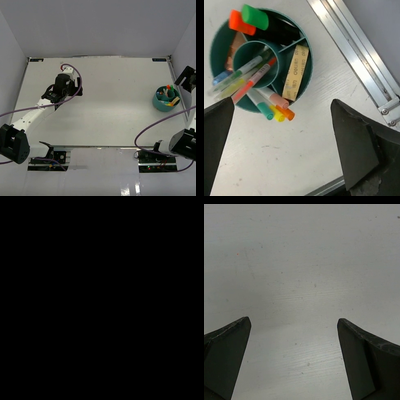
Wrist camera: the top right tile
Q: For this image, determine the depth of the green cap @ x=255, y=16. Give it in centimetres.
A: 24 centimetres
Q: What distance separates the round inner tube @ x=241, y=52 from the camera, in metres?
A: 0.26 metres
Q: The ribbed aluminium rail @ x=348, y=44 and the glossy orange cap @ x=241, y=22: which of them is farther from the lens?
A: the ribbed aluminium rail
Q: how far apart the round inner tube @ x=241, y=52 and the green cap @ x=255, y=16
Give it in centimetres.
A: 5 centimetres
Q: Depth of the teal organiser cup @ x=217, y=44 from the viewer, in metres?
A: 0.28 metres
